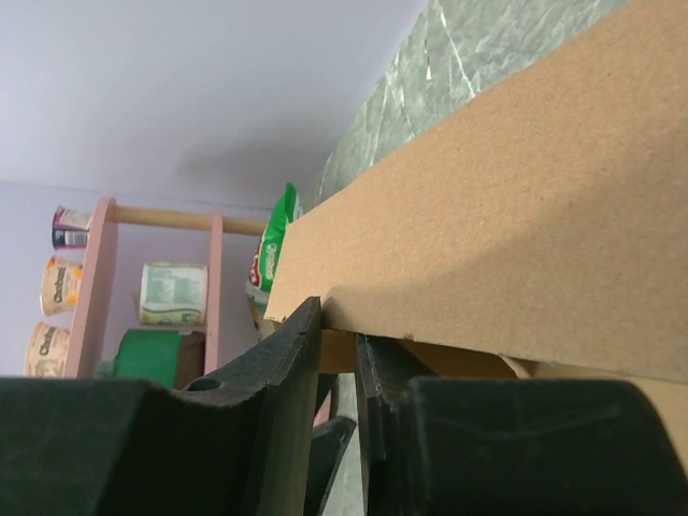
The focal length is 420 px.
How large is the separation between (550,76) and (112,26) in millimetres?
577

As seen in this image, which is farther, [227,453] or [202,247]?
[202,247]

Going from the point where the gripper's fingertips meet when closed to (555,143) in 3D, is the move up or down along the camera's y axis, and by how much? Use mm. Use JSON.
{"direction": "up", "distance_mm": 42}

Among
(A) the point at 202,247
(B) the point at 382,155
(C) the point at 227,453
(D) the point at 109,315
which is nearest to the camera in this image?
(C) the point at 227,453

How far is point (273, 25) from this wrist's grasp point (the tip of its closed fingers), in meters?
0.49

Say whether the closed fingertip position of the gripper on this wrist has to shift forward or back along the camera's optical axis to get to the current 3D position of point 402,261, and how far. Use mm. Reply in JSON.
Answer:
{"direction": "back", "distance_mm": 29}

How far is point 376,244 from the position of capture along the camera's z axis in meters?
0.14

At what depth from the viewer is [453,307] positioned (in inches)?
3.75

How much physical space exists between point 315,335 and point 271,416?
0.06 metres

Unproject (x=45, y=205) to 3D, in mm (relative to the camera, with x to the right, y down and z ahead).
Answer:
(-569, -93, 776)

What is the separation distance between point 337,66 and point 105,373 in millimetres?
534

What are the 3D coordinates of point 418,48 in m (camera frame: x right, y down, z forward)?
(0.079, -0.247, 0.502)

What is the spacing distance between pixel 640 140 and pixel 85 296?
0.64 meters

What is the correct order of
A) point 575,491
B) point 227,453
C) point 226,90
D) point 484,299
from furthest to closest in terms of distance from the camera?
point 226,90 → point 484,299 → point 227,453 → point 575,491

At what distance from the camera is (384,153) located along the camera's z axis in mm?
563

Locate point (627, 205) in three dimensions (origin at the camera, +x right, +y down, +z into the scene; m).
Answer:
(0.045, -0.008, 0.068)

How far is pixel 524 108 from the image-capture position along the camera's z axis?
99mm

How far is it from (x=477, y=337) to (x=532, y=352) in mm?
13

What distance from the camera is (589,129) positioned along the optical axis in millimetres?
80

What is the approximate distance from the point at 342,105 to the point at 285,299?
1.761 feet

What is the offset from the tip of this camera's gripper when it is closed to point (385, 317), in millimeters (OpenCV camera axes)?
(14, -1, -32)

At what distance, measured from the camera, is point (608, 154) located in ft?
0.24

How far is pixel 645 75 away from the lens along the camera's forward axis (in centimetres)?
7.3

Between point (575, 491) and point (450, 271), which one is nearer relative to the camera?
point (575, 491)

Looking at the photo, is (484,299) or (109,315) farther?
(109,315)

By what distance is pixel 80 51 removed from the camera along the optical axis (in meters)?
0.53

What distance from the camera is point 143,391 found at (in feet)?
0.11
